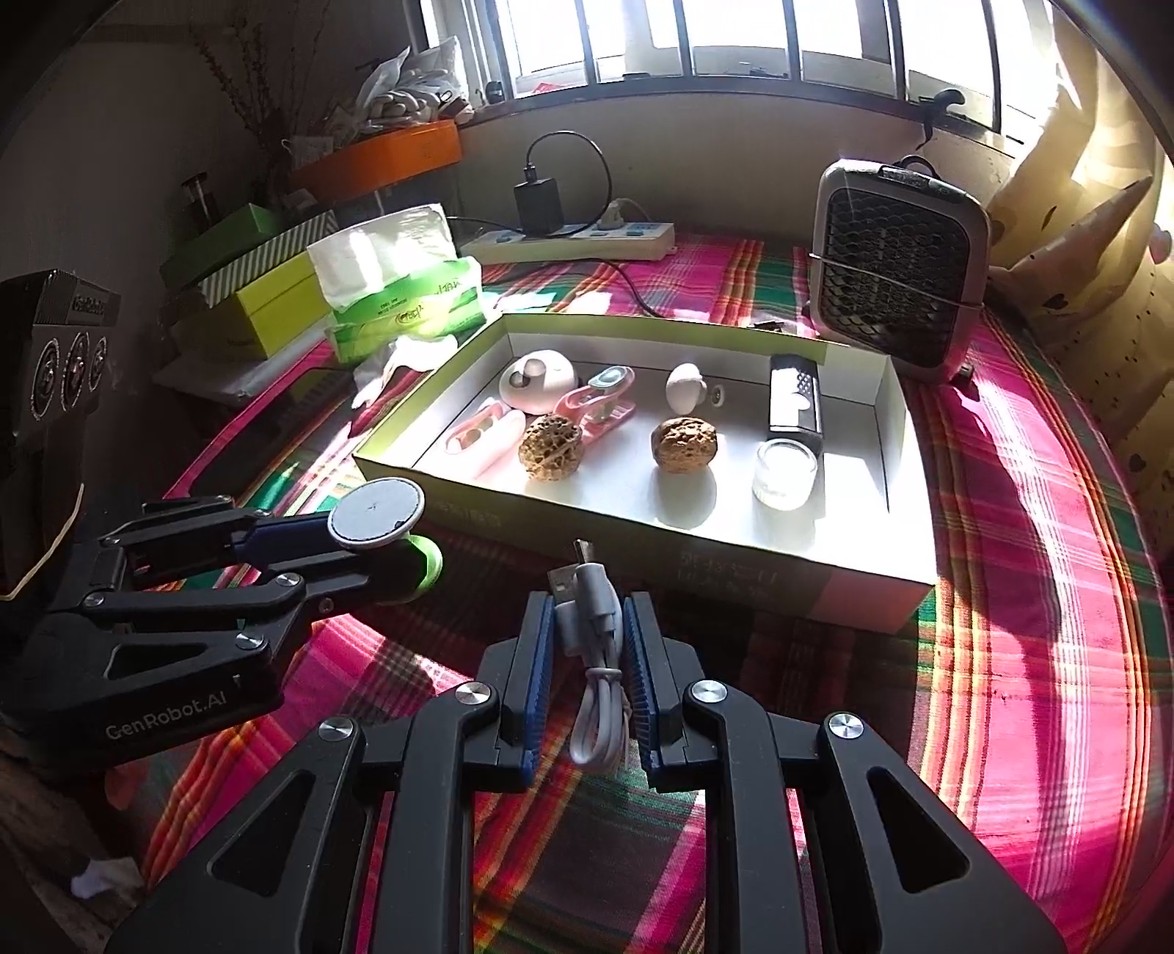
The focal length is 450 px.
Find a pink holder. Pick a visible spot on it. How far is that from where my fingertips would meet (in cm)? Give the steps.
Where the fingertips would meet: at (586, 617), depth ~ 12.9 cm
Pink holder: at (596, 409), depth ~ 21.9 cm
Forward = object depth - fingertip depth = 21.9 - 12.9 = 9.0 cm
Right of the fingertips ~ 0.6 cm
Down from the fingertips ~ -7.7 cm
Straight-line distance = sqrt(forward**2 + right**2 + down**2) = sqrt(9.0**2 + 0.6**2 + (-7.7)**2) = 11.9 cm
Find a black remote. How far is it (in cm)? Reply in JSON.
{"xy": [797, 415], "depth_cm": 18.8}
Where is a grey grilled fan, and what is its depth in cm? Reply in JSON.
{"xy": [899, 256], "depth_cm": 18.9}
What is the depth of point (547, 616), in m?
0.11
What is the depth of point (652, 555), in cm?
15.2
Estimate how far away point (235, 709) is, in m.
0.07
